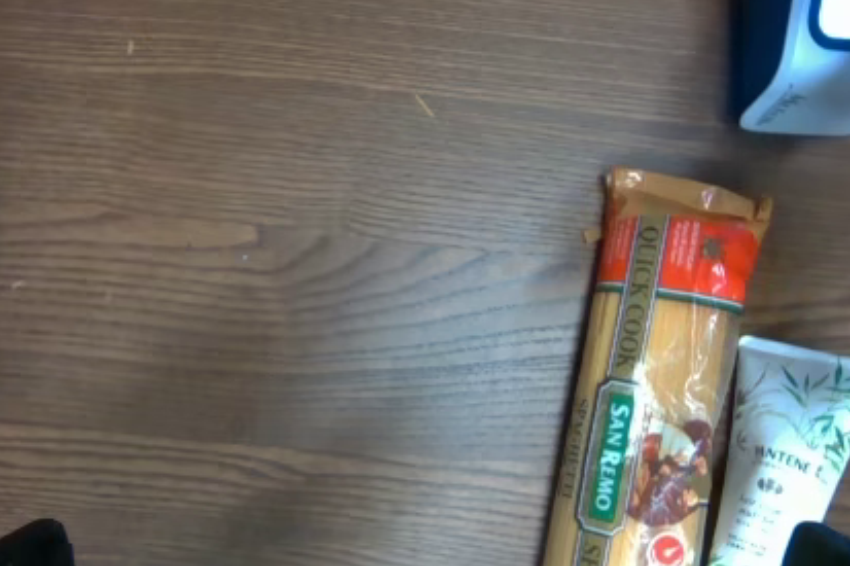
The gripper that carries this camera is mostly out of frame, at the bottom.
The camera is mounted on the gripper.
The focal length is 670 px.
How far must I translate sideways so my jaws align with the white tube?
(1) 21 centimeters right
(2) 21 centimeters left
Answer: 1
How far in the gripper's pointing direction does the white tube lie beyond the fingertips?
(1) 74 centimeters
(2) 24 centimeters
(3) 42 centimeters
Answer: 2
